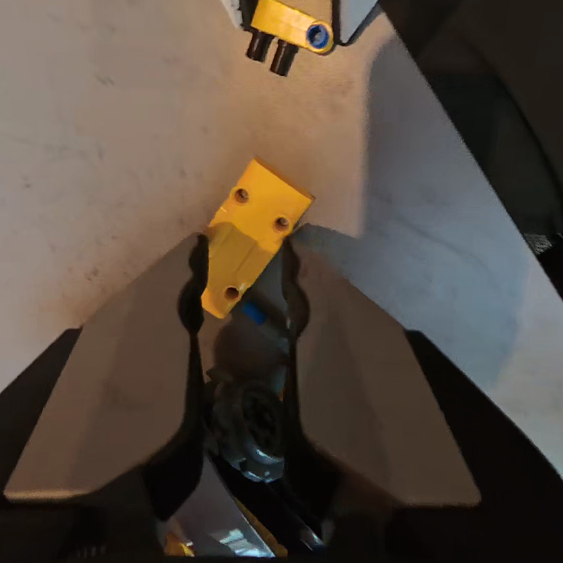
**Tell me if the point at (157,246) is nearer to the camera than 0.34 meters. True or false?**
true

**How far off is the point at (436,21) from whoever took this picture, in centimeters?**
24.4 centimeters

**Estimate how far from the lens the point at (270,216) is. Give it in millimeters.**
146 millimeters

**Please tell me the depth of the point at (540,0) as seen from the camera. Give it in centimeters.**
21.7 centimeters

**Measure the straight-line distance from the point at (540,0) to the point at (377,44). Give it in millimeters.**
141 millimeters

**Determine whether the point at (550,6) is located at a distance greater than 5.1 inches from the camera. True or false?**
true

